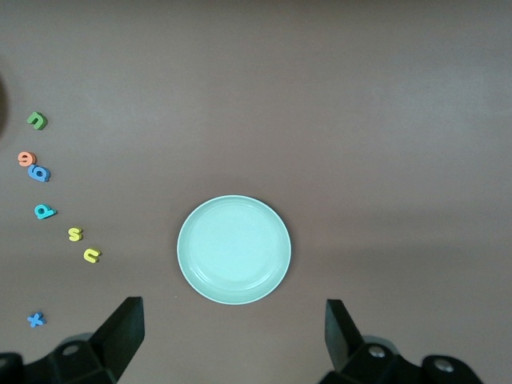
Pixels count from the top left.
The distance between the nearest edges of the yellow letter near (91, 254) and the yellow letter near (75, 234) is 22 mm.
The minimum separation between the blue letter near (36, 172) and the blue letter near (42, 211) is 41 mm.
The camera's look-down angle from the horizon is 82 degrees.
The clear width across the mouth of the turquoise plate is 188 mm.
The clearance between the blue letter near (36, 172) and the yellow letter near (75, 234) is 93 mm.
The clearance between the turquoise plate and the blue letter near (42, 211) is 229 mm.
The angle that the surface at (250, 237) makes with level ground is 1 degree.
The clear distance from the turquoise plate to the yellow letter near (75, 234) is 179 mm.
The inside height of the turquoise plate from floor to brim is 18 mm.
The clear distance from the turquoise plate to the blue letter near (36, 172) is 253 mm.
